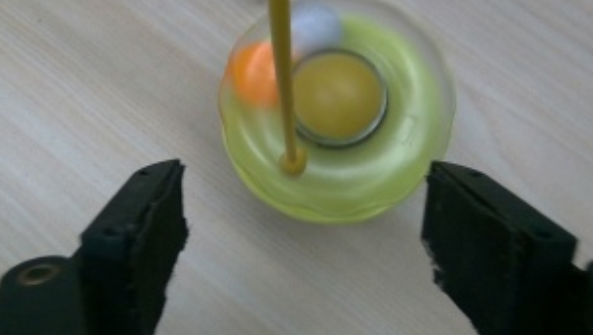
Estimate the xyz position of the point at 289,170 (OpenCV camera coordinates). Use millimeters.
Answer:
(-3, 1, 159)

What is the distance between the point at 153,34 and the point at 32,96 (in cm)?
6.8

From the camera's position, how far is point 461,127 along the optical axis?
0.686 ft

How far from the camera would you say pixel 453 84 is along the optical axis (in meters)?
0.210

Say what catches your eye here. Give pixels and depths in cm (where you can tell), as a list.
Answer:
- tub (338,106): 15.7 cm
- orange ball (250,71)
- thin yellow stick (277,37)

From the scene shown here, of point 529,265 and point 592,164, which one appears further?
point 592,164

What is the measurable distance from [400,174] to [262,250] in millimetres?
78

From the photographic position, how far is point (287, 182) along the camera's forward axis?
6.29 inches

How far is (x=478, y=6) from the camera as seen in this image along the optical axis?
213 mm

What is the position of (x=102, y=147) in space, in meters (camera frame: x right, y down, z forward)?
(-0.095, -0.010, 0.201)

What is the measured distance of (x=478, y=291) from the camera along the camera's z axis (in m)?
0.082

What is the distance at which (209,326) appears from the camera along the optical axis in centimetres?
19.9

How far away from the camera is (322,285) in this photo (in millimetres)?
202

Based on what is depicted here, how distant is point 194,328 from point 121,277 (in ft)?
0.473

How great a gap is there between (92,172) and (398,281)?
15.6cm

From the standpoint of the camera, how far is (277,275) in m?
0.201

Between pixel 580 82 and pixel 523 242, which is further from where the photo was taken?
pixel 580 82
